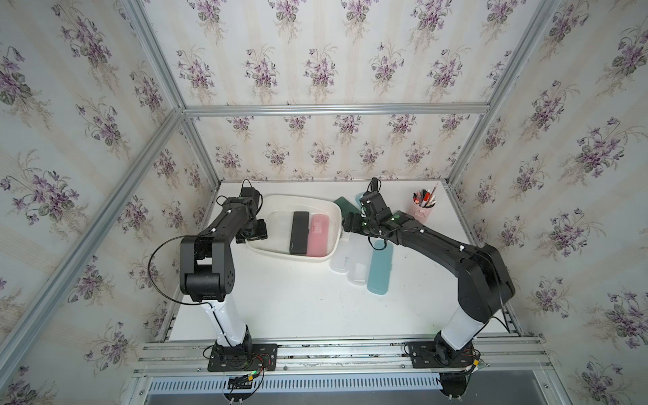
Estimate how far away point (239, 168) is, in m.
1.21
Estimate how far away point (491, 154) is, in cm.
100.7
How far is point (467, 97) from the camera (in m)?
0.96
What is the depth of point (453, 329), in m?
0.60
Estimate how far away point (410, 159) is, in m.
1.20
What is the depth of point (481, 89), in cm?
94.1
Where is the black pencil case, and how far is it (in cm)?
(299, 232), 101.6 cm
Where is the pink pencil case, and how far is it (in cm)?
(318, 228), 103.8 cm
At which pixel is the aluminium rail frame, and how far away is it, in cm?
(303, 367), 73.5 cm
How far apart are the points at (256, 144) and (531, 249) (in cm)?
111.7
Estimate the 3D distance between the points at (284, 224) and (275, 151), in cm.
34.6
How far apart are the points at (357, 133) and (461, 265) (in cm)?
76.0
